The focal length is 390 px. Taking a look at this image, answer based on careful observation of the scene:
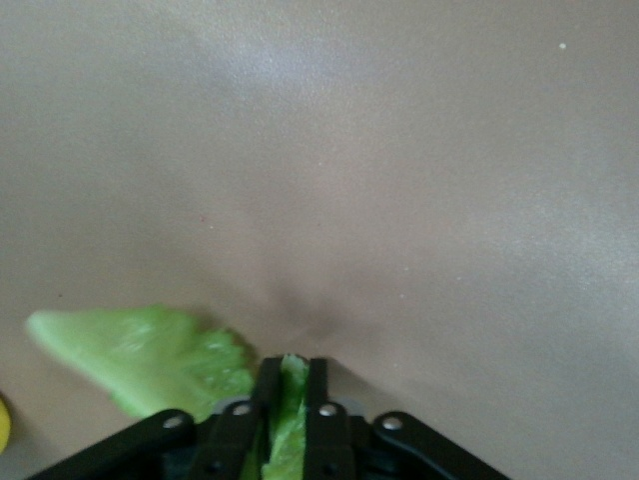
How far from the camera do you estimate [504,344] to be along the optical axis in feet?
0.495

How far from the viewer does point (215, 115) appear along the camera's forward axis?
14.9 centimetres

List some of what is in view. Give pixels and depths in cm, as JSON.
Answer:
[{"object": "ruffled green lettuce leaf", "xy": [151, 354], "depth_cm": 16.3}]

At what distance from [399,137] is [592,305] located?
0.096m

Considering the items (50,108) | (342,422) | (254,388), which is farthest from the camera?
(50,108)

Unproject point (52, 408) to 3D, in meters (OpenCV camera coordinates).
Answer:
(-0.129, 0.080, 0.182)

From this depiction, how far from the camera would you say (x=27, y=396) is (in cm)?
18.3

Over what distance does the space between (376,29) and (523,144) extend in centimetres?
6.7

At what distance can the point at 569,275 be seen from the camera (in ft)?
0.470

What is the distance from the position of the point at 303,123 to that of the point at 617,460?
0.182 meters

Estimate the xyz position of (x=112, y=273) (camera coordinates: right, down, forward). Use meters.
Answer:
(-0.091, 0.014, 0.166)

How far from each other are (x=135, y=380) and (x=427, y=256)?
132 millimetres

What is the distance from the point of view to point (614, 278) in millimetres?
142

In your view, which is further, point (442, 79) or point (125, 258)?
point (125, 258)

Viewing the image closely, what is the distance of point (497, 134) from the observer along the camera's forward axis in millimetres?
138

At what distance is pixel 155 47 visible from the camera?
14.7 cm

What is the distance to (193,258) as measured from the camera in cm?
16.0

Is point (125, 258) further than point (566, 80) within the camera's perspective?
Yes
